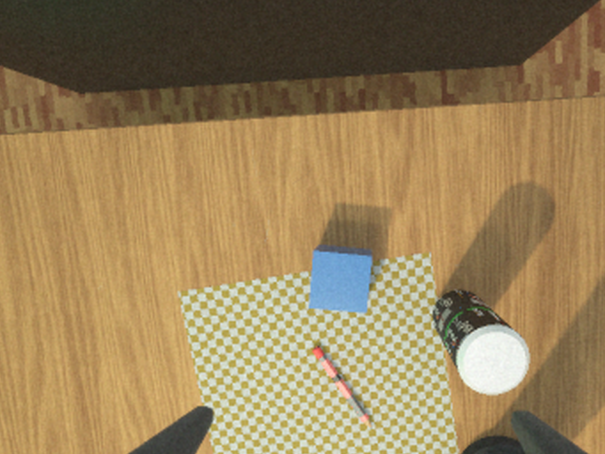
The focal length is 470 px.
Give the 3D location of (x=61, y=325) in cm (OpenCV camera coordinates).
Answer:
(-23.8, 10.1, 50.4)

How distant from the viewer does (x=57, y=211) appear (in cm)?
49.5

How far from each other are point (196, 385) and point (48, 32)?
2.436 feet

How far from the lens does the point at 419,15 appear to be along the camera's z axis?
865 mm

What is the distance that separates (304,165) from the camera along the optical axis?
0.460 metres

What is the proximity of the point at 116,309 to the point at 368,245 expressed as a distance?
260 millimetres

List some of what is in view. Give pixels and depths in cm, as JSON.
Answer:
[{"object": "pencil", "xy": [341, 385], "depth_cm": 46.2}, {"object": "can", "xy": [479, 343], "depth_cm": 31.8}, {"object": "cube", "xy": [339, 279], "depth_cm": 41.1}]

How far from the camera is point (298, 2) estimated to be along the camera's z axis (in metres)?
0.805

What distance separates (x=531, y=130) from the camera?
0.429m

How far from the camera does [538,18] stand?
89.1 centimetres

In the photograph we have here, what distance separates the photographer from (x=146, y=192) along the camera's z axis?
1.582 ft

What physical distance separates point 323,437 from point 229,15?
704mm

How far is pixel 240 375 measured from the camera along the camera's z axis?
484 mm

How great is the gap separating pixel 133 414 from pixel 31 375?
11.0 cm

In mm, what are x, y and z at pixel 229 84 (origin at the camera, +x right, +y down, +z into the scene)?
(-187, -384, 1345)
